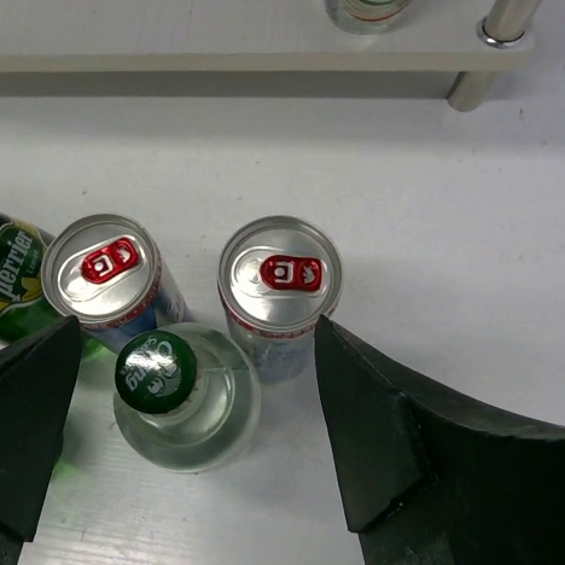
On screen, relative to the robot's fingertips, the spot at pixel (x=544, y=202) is higher.
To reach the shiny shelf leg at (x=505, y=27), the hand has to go right.
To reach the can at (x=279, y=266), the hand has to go right.
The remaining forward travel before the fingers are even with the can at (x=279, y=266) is 4.7 cm.
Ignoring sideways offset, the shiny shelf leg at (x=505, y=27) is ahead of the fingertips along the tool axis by 23.0 cm.
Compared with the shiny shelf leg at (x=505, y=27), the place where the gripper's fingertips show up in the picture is lower.
